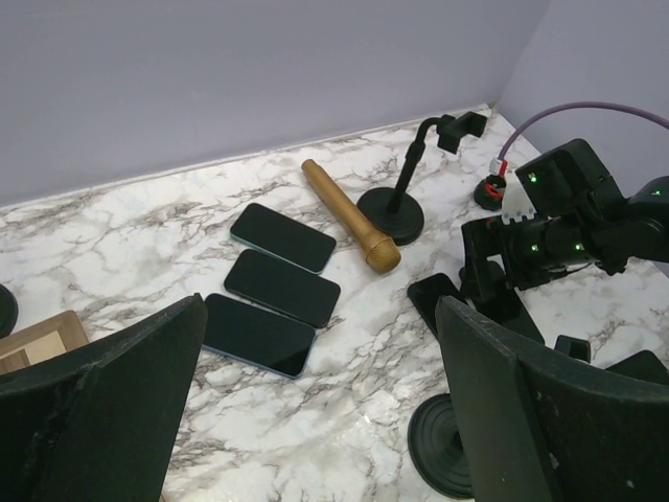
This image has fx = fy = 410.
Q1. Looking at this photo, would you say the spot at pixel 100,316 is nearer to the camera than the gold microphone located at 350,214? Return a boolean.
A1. True

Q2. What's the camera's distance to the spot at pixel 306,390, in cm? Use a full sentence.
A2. The camera sees the spot at pixel 306,390 at a depth of 48 cm.

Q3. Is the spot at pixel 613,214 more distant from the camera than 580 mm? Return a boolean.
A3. False

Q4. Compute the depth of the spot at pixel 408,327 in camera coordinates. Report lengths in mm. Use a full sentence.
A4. The camera sees the spot at pixel 408,327 at a depth of 552 mm.

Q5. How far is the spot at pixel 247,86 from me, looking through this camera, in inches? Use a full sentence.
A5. The range from the camera to the spot at pixel 247,86 is 24 in.

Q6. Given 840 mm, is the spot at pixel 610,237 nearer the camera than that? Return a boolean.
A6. True

